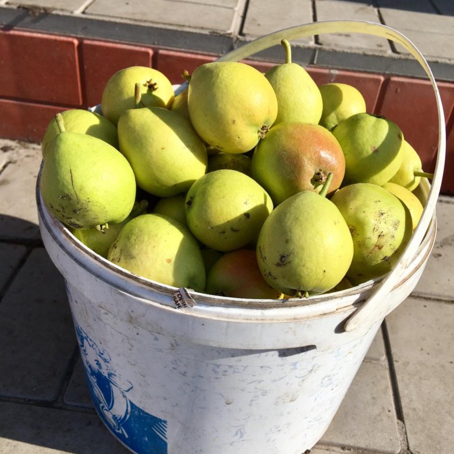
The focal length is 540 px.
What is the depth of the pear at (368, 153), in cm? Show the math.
Edge pixels: (368, 113), (368, 183)
True size: about 5.4 cm
Apparent size = 183 - 113 = 70 px
Depth = focal length * true size / apparent size = 540 * 5.4 / 70 = 41.7 cm
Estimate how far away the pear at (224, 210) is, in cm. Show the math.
Edge pixels: (185, 208), (273, 208)
True size: about 5.9 cm
Apparent size = 273 - 185 = 88 px
Depth = focal length * true size / apparent size = 540 * 5.9 / 88 = 36.2 cm
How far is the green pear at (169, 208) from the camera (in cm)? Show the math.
Edge pixels: (152, 210), (185, 210)
True size: about 2.5 cm
Apparent size = 185 - 152 = 33 px
Depth = focal length * true size / apparent size = 540 * 2.5 / 33 = 40.9 cm
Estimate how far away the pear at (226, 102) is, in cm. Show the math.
Edge pixels: (232, 61), (232, 154)
True size: about 6.6 cm
Apparent size = 154 - 61 = 93 px
Depth = focal length * true size / apparent size = 540 * 6.6 / 93 = 38.3 cm
